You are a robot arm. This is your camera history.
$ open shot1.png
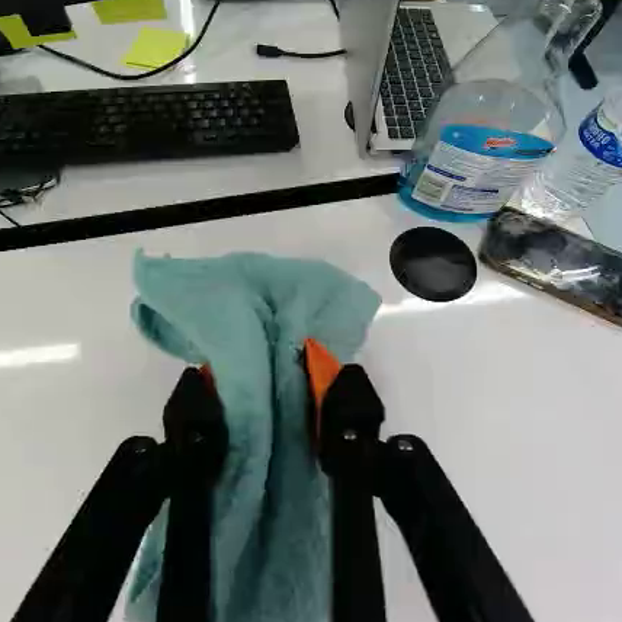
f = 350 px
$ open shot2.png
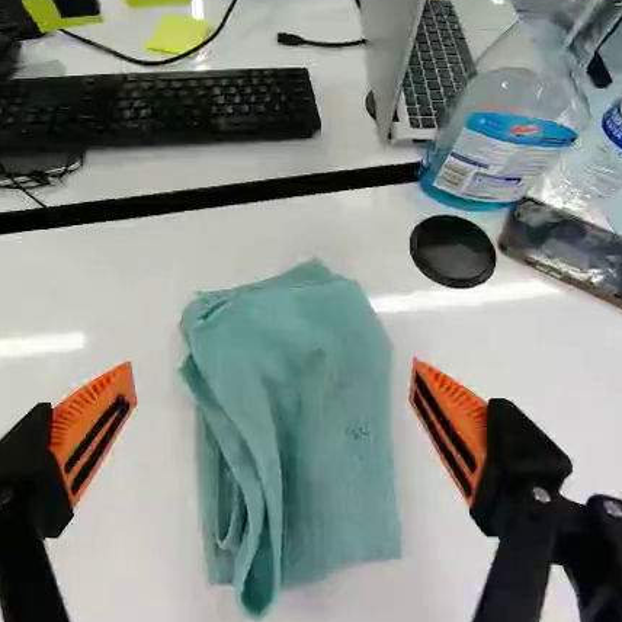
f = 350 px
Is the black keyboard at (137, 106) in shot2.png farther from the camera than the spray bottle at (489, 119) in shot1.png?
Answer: Yes.
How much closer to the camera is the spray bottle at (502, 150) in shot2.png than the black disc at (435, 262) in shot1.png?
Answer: 5.5cm.
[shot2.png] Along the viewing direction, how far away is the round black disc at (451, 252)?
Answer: Around 37.1cm.
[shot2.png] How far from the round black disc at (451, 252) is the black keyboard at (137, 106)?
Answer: Around 40.0cm.
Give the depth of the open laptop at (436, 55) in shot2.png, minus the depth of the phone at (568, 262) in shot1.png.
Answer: 11.2cm.
